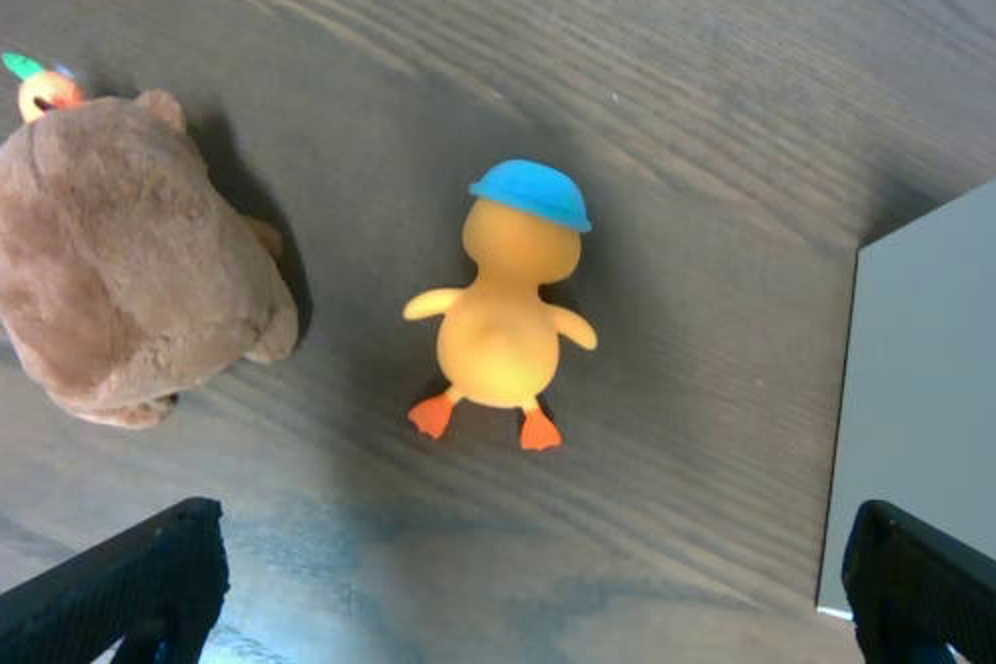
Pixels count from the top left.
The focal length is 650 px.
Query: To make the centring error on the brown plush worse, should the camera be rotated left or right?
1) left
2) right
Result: 2
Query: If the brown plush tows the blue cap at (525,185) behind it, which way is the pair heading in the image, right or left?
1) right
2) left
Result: 2
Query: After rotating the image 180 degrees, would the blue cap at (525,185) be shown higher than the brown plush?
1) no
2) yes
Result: 1
